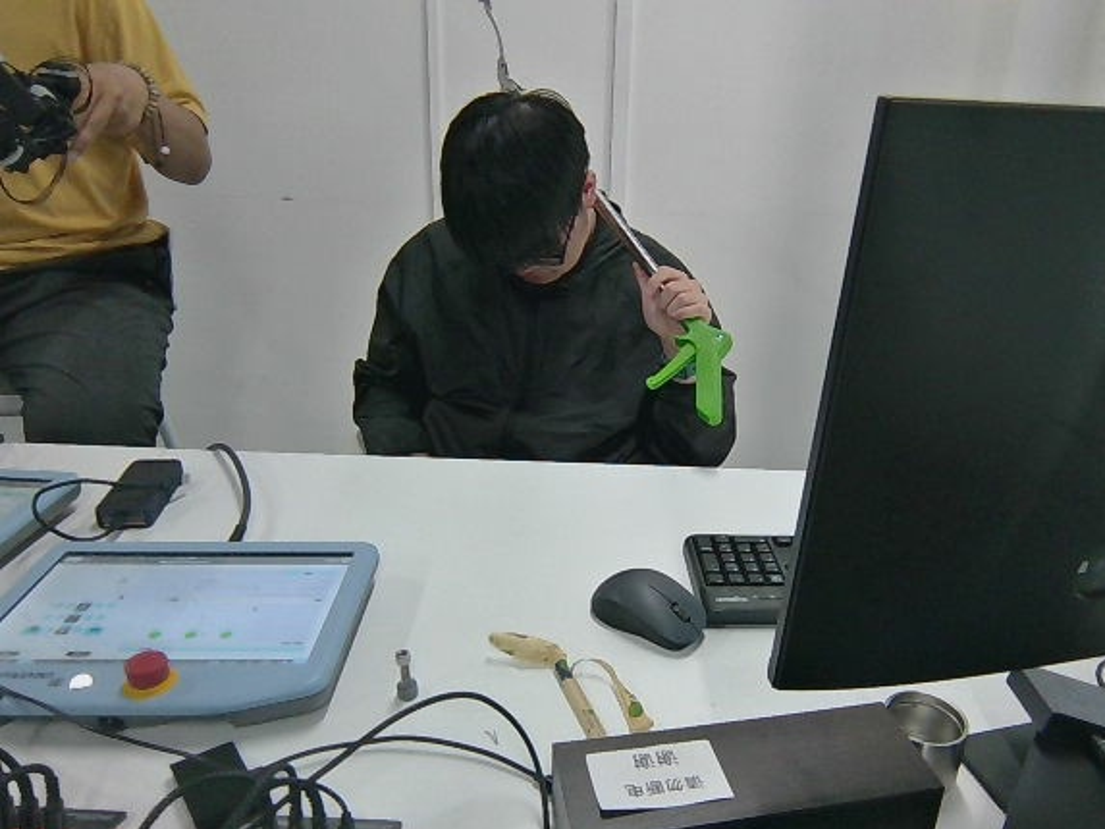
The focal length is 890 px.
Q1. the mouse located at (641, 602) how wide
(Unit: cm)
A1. Around 5.8 cm, I'd say.

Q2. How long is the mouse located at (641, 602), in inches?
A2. That's around 3.8 in.

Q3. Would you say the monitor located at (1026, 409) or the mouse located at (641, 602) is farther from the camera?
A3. It's the mouse.

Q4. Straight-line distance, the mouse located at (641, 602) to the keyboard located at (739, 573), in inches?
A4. Looks like 4.6 in.

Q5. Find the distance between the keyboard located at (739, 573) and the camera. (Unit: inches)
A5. Close to 33.0 in.

